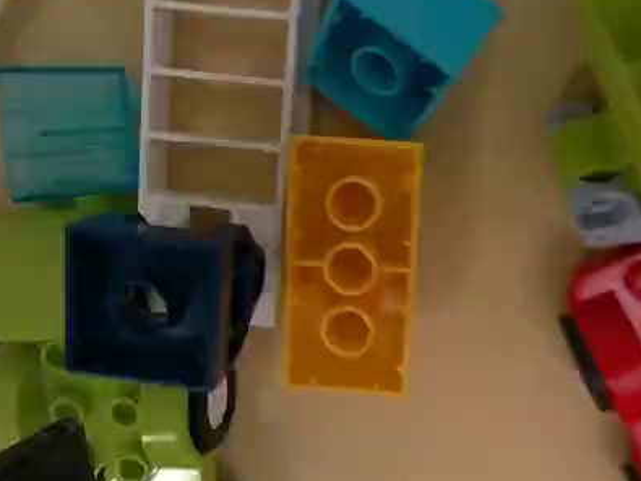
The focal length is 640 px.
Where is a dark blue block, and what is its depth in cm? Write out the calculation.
Location: (141, 353)
Edge pixels: (65, 294), (252, 314)
Apparent size = √((252 − 65)² + (314 − 294)²) = 188 px
Real size ≈ 4.0 cm
Distance from the camera = focal length × real size / apparent size = 640 × 4.0 / 188 = 13.6 cm
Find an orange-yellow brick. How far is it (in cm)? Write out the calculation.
Location: (351, 343)
Edge pixels: (342, 388), (356, 138)
Apparent size = √((356 − 342)² + (388 − 138)²) = 250 px
Real size ≈ 6.3 cm
Distance from the camera = focal length × real size / apparent size = 640 × 6.3 / 250 = 16.1 cm
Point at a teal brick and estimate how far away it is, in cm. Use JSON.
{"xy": [424, 4], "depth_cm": 14.5}
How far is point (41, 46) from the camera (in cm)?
17.6
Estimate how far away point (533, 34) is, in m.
0.167
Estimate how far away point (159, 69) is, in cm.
16.2
